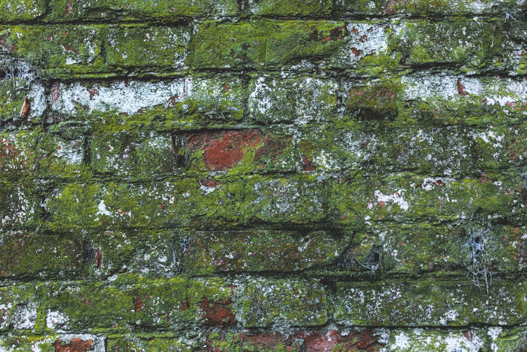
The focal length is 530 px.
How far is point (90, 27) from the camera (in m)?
0.60
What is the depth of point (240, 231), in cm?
59.5
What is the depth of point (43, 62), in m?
0.60
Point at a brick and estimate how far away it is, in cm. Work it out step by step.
Position in the image: (153, 102)
Opposite edges: (50, 98), (243, 102)
Span in pixels = √((243 − 50)² + (102 − 98)²) = 193 px
Actual span ≈ 22.0 cm
Distance = focal length × actual span ÷ span in pixels = 530 × 22.0 ÷ 193 = 60.4 cm
